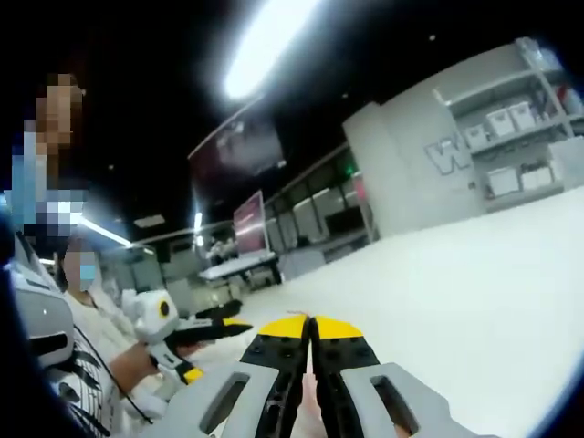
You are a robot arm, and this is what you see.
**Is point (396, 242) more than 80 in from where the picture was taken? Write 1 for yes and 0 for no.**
0

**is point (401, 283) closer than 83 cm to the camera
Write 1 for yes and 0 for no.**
1

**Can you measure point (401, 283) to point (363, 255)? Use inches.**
19.2 in

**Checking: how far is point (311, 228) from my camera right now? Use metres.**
4.458 m

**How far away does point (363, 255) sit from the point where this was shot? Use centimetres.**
88.2 cm

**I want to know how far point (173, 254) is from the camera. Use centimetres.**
359.3 cm

